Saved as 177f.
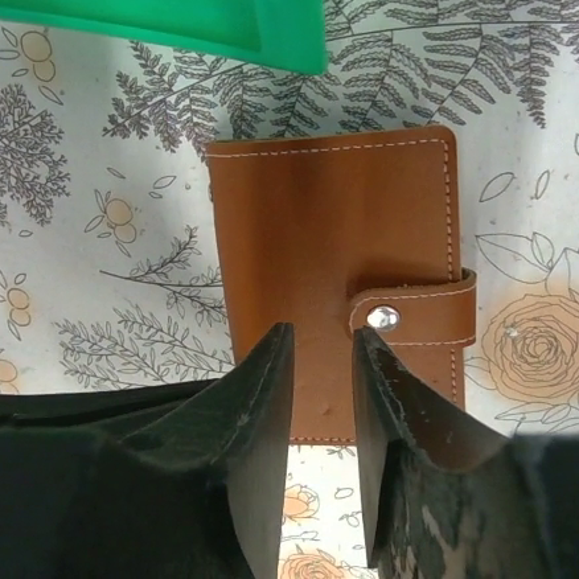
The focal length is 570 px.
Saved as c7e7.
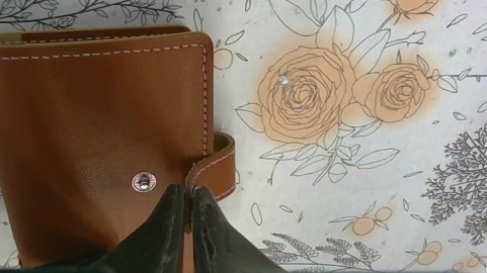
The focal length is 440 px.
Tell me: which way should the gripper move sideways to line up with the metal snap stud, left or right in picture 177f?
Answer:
Right
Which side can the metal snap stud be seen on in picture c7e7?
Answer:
Left
